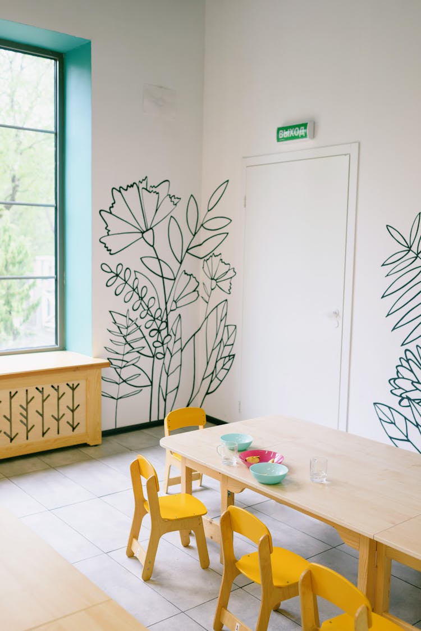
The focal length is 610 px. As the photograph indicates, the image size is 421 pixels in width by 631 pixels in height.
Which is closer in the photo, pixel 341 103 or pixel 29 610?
pixel 29 610

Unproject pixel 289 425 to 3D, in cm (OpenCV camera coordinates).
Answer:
(46, 63, 353)

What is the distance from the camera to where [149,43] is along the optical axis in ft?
17.1

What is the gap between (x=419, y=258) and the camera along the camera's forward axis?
4016 millimetres

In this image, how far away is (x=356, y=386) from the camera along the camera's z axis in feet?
14.6

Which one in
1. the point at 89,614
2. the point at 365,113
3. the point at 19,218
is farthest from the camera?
the point at 19,218

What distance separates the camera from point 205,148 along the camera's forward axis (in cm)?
568

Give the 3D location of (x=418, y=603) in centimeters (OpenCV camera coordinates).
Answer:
(98, 136, 290)

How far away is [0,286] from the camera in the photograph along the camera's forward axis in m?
4.99

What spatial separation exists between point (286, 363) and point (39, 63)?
126 inches

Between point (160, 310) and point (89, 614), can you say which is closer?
point (89, 614)

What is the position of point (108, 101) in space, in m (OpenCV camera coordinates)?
(-0.83, -1.74, 5.02)

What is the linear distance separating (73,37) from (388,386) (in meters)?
3.57

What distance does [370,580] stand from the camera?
2352 millimetres

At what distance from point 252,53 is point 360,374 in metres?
2.79

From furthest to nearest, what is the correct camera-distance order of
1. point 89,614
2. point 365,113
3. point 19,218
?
point 19,218, point 365,113, point 89,614

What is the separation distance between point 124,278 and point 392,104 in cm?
253

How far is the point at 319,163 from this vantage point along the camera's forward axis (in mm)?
4609

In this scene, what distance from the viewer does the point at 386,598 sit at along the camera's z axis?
7.85ft

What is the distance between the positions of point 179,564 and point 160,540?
0.28m

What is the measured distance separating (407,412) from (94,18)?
3.82 metres

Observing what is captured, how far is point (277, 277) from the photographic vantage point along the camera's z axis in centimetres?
502

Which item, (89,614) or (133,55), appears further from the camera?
(133,55)
